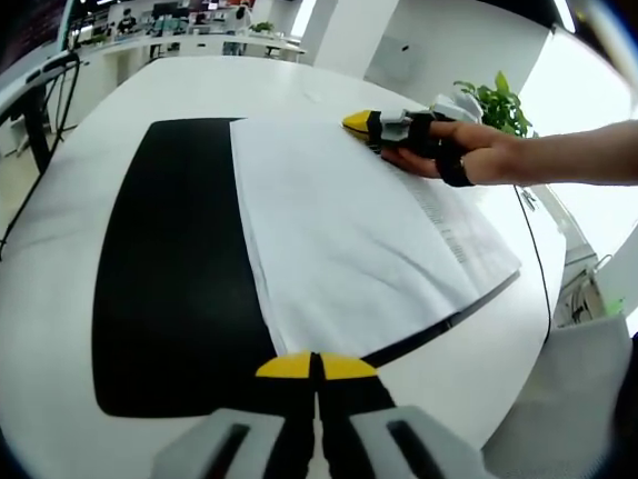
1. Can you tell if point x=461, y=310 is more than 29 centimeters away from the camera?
No.
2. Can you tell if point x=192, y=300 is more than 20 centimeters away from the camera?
No.
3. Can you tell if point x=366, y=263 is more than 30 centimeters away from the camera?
No.
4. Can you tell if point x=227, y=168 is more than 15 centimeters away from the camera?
Yes.
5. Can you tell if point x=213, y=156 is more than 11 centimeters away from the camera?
Yes.
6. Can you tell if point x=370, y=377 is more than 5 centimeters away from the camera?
Yes.
